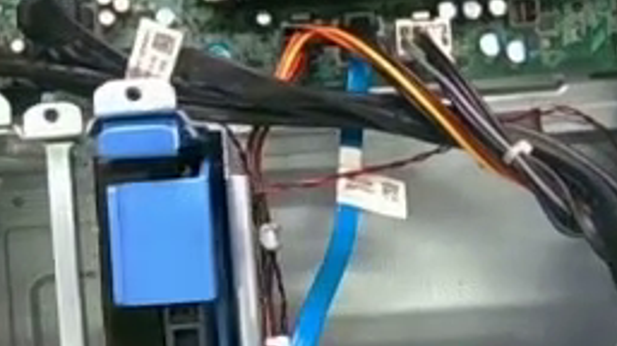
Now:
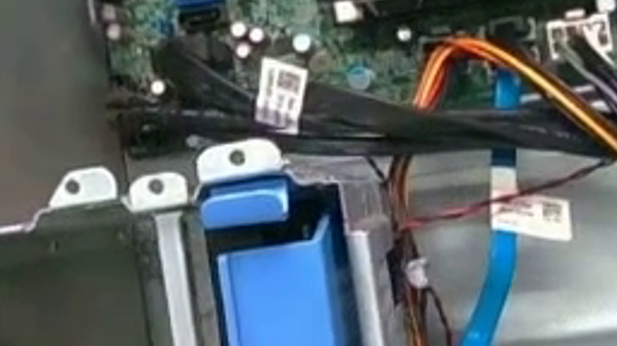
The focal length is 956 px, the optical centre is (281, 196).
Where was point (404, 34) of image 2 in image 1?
[264, 19]
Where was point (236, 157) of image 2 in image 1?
[131, 93]
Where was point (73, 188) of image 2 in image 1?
out of view
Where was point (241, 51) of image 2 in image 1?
[104, 19]
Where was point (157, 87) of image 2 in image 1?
[16, 45]
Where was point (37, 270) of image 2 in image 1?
out of view
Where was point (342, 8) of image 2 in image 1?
out of view
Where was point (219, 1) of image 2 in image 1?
out of view
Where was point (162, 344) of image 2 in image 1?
out of view
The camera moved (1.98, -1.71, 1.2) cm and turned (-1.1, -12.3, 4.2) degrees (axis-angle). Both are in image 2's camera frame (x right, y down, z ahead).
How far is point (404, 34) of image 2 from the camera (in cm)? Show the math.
Same point in image 1: (264, 19)
Lens distortion: small
Corrected for the turn = (264, 19) rotated by (1.1, 12.3, -4.2) degrees = (458, -9)
Parallax in x = 458 - 404 = 54 px
Pixels from centre = 458 - 281 = 177 px
Depth = (focal length × move right - pixels from centre × move ahead) / parallax = (956 × 1.98 - 177 × 1.2) / 54 = (1892.88 - 212.4) / 54 = 1680.48 / 54 = 31.1 cm
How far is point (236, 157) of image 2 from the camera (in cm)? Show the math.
Same point in image 1: (131, 93)
Lens distortion: small
Corrected for the turn = (131, 93) rotated by (1.1, 12.3, -4.2) degrees = (329, 79)
Parallax in x = 329 - 236 = 93 px
Pixels from centre = 329 - 281 = 48 px
Depth = (focal length × move right - pixels from centre × move ahead) / parallax = (956 × 1.98 - 48 × 1.2) / 93 = (1892.88 - 57.6) / 93 = 1835.28 / 93 = 19.7 cm
